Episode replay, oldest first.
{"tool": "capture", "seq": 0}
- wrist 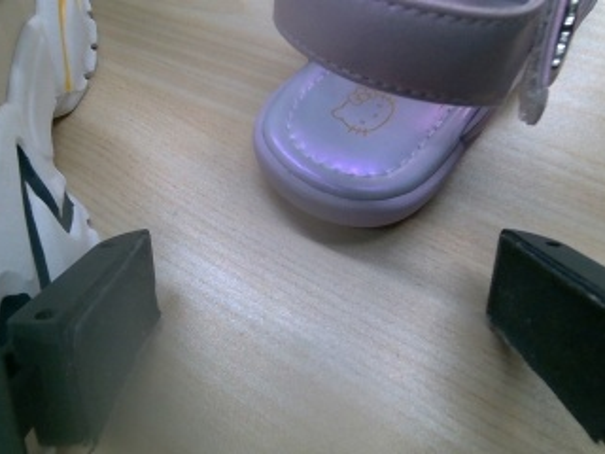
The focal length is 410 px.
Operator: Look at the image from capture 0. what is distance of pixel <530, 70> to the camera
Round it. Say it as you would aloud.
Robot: Nine centimetres.
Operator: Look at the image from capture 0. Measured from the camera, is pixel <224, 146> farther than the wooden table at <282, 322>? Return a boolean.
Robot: True
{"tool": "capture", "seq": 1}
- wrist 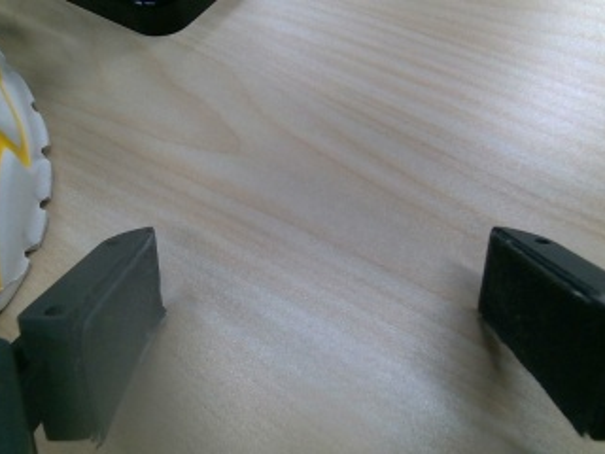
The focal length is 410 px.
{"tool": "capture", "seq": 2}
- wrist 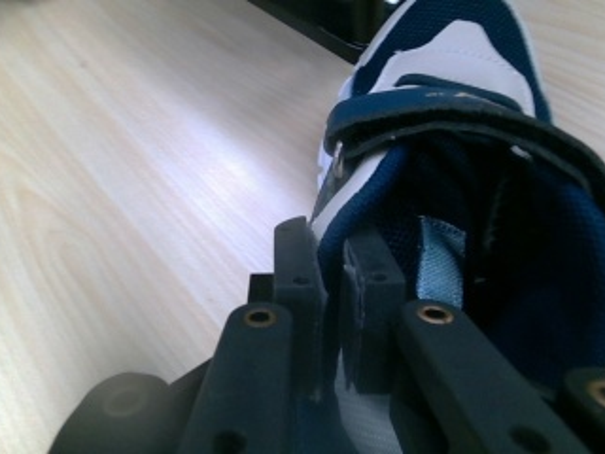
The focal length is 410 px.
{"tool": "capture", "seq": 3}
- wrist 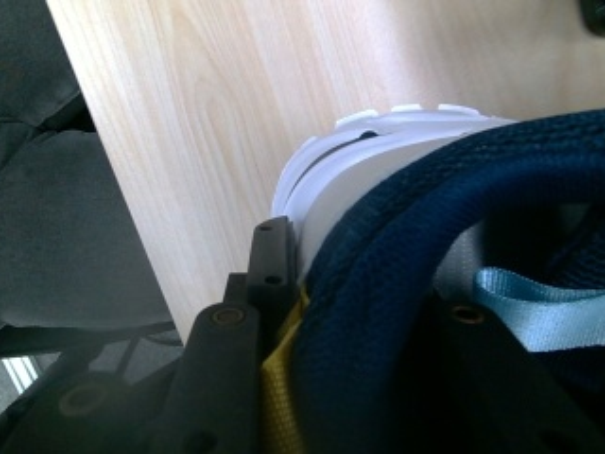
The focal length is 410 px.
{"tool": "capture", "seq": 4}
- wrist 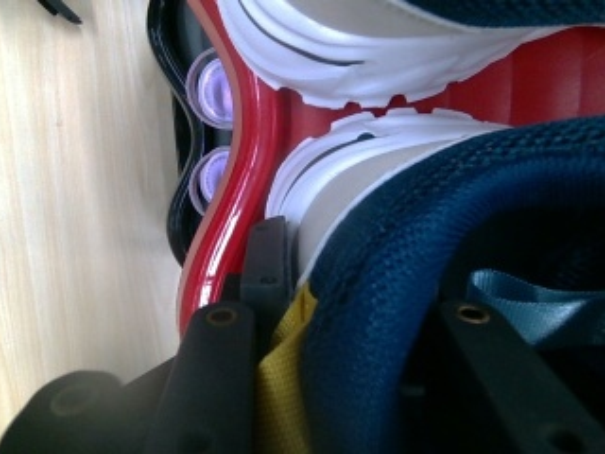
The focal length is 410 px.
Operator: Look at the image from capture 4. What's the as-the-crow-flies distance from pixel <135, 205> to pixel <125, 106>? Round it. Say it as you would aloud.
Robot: Ten centimetres.
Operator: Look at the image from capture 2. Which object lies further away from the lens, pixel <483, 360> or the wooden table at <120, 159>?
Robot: The wooden table at <120, 159>.
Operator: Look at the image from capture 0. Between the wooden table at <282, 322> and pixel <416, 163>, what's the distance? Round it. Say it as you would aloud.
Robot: Five centimetres.
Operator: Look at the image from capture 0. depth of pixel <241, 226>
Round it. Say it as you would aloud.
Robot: Eleven centimetres.
